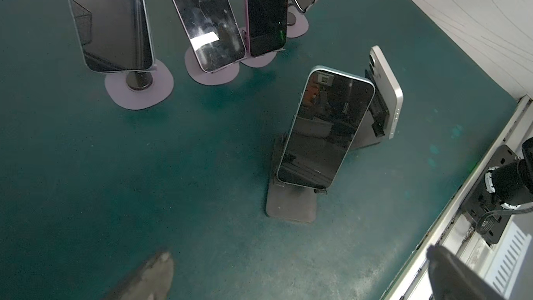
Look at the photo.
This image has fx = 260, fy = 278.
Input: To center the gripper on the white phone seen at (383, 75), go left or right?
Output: right
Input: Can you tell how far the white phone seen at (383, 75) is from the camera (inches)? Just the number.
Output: 12
